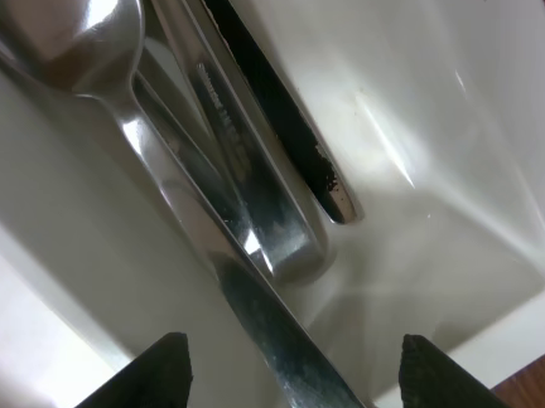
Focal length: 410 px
Operator: In the direction the gripper is pointing, how far off is the spoon at (93,24)? [centimeters] Tell me briefly.
Robot: 3.2cm forward.
Operator: how far left or right do the fingers have to go to be in line with the spoon at (93,24)
[centimeters] Tell me briefly.
Robot: 4.6cm left, more or less.
Operator: In this camera frame, is the spoon at (93,24) above or below where the gripper is pointing, i.e. should it move up or down? Tell me briefly.
Robot: Up.
